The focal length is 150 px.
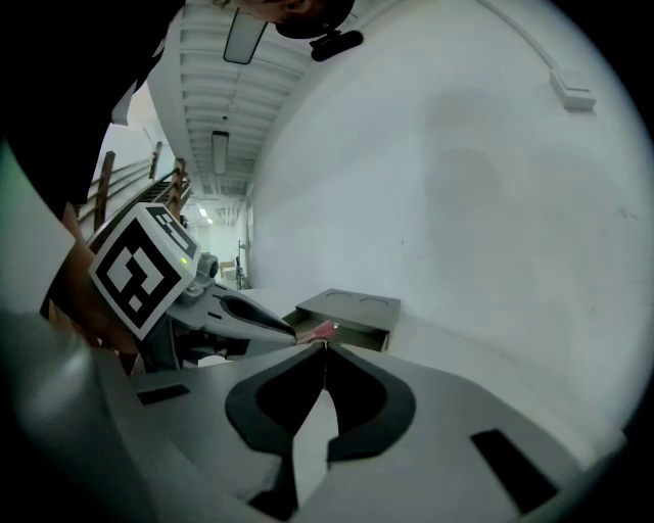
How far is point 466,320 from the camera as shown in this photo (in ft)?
0.885

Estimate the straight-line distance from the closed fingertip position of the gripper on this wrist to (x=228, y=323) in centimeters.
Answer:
7.5

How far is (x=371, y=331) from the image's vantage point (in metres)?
0.295

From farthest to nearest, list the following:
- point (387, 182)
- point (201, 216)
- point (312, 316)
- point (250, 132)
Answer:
point (201, 216), point (250, 132), point (387, 182), point (312, 316)

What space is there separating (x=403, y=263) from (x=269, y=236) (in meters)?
1.450

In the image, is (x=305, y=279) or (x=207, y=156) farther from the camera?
(x=207, y=156)

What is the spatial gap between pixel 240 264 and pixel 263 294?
134.58 inches

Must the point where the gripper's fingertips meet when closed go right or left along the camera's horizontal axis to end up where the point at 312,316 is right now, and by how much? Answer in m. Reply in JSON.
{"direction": "left", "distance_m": 0.033}

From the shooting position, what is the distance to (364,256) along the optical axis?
1.742ft

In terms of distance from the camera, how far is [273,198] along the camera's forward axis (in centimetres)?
143.1

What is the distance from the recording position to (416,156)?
34.1 cm

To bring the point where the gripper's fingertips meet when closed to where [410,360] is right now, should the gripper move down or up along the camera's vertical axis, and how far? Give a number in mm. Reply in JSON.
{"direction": "down", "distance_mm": 132}

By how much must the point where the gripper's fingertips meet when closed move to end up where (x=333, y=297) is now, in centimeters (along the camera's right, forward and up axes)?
(2.4, 32.8, -5.4)

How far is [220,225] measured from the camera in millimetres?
3580

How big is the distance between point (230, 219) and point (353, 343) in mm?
4461

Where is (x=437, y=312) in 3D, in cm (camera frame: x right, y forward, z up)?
(27.8, 32.9, -13.0)

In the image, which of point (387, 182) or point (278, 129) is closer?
point (387, 182)

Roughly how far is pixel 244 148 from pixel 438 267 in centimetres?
322.9

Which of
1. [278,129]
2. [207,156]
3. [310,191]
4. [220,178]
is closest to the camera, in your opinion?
[310,191]

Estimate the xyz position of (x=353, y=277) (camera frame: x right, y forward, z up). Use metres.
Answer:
(0.097, 0.578, -0.064)

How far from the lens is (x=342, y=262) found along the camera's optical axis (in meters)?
0.624

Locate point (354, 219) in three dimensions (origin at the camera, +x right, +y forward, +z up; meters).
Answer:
(0.099, 0.560, 0.156)

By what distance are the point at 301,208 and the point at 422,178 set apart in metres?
0.710

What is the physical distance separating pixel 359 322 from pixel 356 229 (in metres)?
0.353

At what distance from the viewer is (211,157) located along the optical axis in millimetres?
2175

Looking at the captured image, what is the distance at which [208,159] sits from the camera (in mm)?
2219

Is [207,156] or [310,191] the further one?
[207,156]
